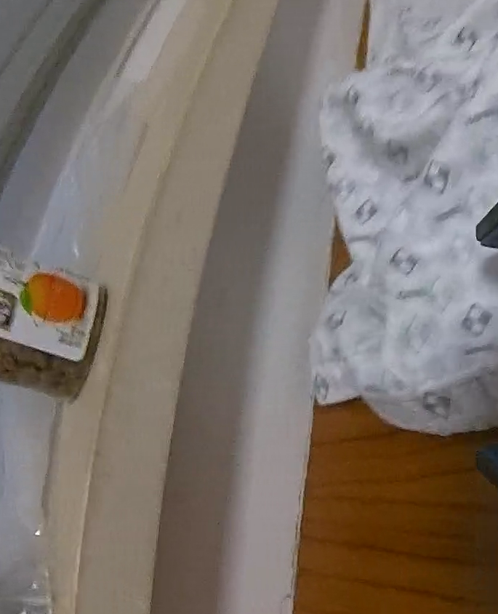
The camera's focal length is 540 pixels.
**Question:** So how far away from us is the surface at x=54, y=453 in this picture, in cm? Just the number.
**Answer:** 19.8

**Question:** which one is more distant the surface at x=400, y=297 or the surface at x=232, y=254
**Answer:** surface at x=232, y=254

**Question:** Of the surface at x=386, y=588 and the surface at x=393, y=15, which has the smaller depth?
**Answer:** surface at x=386, y=588

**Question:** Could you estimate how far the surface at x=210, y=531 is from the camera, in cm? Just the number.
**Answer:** 21.3

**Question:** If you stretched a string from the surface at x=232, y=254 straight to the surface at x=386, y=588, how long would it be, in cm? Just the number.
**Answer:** 16.1

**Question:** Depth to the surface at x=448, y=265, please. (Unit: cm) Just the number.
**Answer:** 17.6

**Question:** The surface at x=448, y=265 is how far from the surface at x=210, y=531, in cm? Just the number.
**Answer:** 14.1

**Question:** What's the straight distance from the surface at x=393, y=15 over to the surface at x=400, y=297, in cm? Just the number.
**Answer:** 21.0

